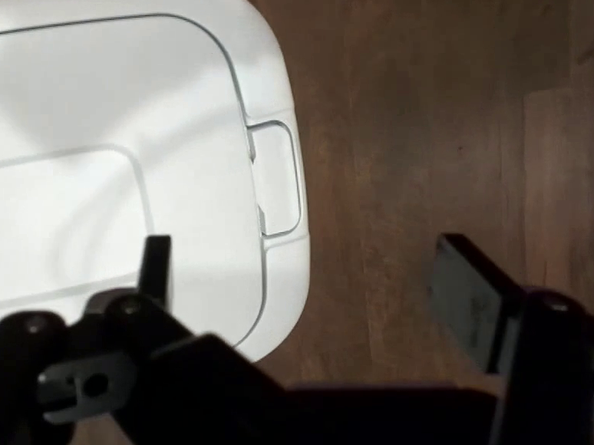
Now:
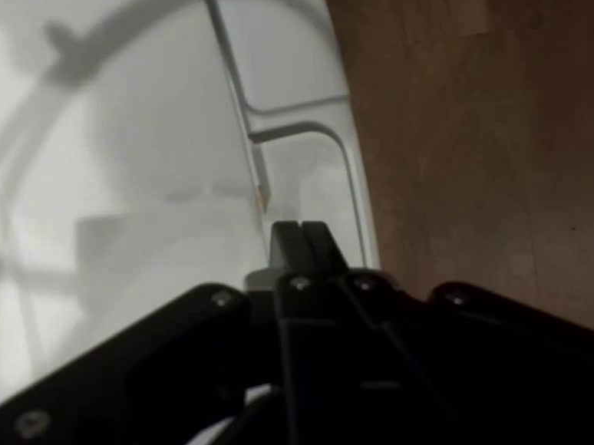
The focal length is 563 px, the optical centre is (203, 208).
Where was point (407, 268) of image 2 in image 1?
[335, 180]
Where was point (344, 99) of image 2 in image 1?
[291, 109]
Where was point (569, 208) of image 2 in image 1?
[458, 132]
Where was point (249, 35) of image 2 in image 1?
[248, 81]
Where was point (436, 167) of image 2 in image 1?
[361, 100]
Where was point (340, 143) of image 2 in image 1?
[289, 131]
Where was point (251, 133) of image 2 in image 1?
[247, 126]
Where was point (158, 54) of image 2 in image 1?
[206, 92]
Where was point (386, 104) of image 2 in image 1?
[326, 49]
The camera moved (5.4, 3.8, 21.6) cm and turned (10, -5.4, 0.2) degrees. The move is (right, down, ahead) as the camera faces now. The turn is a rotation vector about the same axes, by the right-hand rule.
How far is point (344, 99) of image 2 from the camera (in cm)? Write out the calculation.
Same point in image 1: (291, 109)
Lens distortion: small
Without the rotation = (291, 109) rotated by (-10, 5.4, -0.2) degrees = (344, 207)
Disparity in y = 207 - 99 = 108 px
Pixels from centre = 207 - 208 = -1 px
Depth = (focal length · move down - pixels from centre · move ahead) / disparity = (563 · 3.8 - (-1) · 21.6) / 108 = (2139.4 - (-21.6)) / 108 = 2161 / 108 = 20.0 cm
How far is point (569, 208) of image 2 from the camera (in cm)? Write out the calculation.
Same point in image 1: (458, 132)
Lens distortion: small
Without the rotation = (458, 132) rotated by (-10, 5.4, -0.2) degrees = (522, 228)
Disparity in x = 522 - 569 = -47 px
Pixels from centre = 522 - 203 = 319 px
Depth = (focal length · move right - pixels from centre · move ahead) / disparity = (563 · 5.4 - 319 · 21.6) / (-47) = (3040.2 - 6890.4) / (-47) = -3850.2 / (-47) = 81.9 cm
